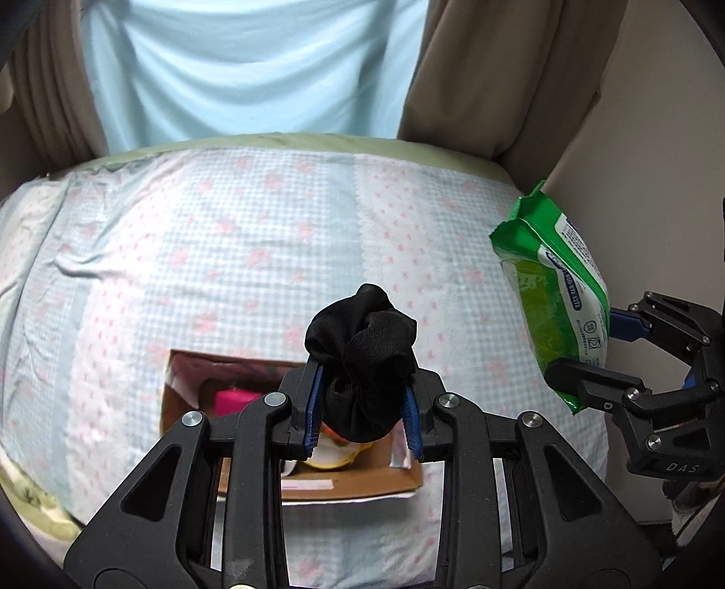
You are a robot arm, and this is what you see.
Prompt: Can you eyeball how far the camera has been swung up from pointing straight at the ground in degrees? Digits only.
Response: 28

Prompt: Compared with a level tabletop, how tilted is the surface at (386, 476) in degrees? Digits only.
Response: 80

